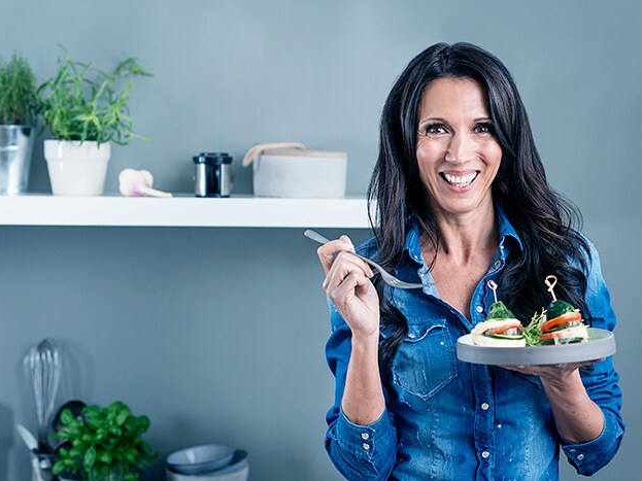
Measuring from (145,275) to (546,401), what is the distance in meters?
0.98

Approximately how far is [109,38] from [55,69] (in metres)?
0.13

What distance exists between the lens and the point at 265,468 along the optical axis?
6.16 feet

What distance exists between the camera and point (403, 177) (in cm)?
117

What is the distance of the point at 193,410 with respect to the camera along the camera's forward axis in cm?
186

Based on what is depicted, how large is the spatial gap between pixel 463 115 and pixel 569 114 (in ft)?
2.69

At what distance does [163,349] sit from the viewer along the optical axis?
1845 millimetres

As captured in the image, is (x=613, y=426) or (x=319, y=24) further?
(x=319, y=24)

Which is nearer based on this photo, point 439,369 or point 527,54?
point 439,369

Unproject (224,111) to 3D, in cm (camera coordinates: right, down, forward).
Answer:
(-20, -27, 180)

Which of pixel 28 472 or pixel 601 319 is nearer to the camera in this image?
pixel 601 319

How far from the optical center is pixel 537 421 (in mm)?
1121

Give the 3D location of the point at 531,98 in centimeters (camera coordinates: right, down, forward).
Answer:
(45, -30, 182)

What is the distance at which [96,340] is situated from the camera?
183 centimetres

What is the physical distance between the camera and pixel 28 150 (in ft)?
5.55

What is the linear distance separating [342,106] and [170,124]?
364 millimetres

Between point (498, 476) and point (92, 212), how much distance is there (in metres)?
0.90

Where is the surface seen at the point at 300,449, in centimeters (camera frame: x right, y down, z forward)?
(-5, 46, 188)

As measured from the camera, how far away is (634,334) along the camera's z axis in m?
1.85

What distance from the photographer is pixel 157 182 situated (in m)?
1.80

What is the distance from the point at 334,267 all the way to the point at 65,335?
100 cm
